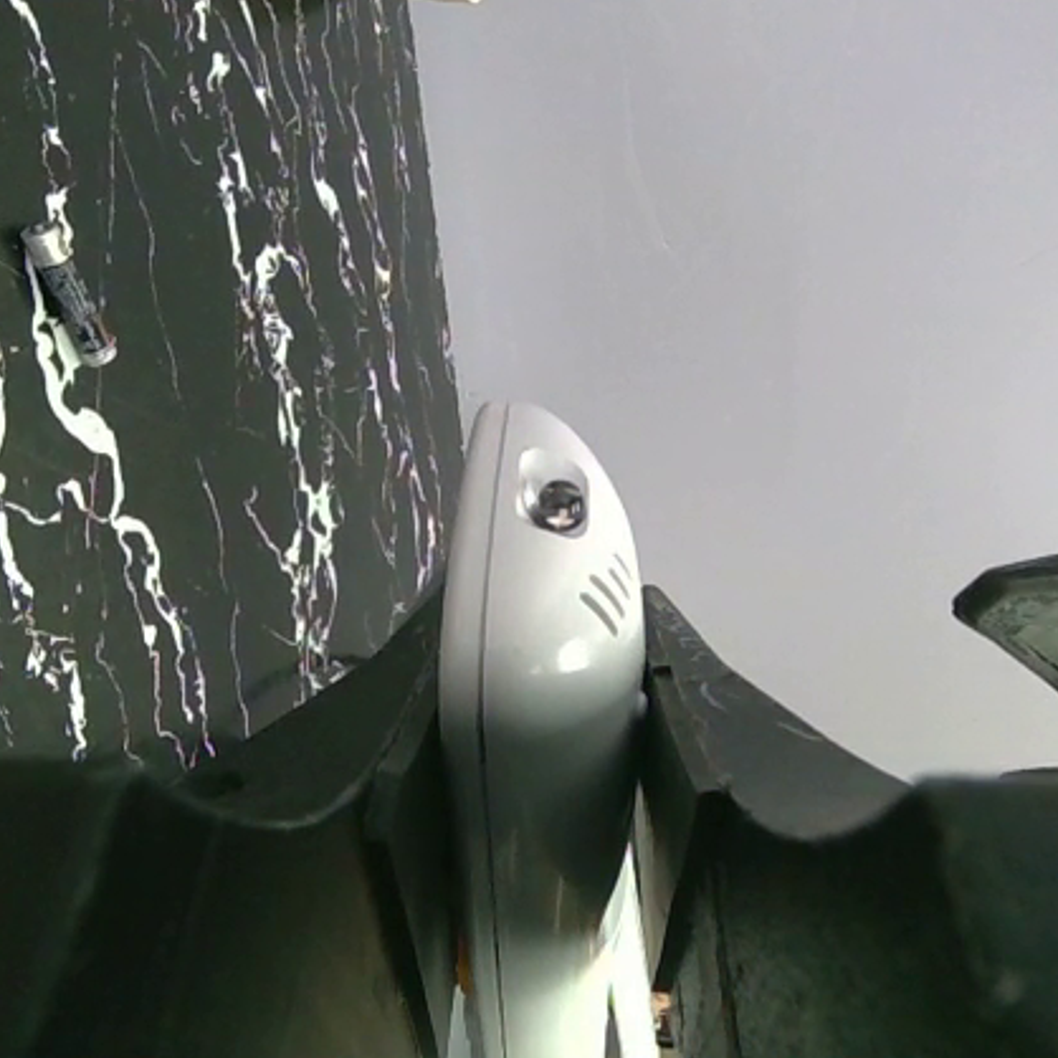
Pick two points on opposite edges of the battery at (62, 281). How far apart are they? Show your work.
Real size ≈ 4.3 cm
Edge pixels: (37, 226), (100, 364)
Apparent size = √((100 − 37)² + (364 − 226)²) = 152 px
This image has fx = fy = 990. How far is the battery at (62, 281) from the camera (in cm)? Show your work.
Depth = focal length × real size / apparent size = 990 × 4.3 / 152 = 28.0 cm
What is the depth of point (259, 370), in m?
0.406
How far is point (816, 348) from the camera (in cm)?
70.9
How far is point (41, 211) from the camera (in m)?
0.279
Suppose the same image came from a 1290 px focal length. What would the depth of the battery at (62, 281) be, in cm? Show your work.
Depth = focal length × real size / apparent size = 1290 × 4.3 / 152 = 36.5 cm
